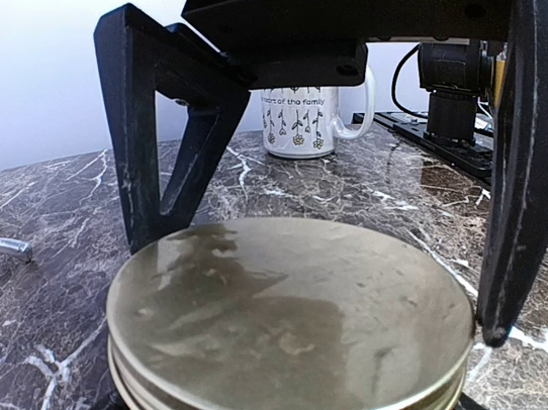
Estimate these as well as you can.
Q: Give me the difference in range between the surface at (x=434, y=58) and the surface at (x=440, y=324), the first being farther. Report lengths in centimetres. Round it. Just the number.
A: 28
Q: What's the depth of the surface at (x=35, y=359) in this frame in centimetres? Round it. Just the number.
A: 13
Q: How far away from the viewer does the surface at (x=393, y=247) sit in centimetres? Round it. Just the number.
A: 9
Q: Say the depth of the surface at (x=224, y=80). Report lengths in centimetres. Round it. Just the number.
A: 13
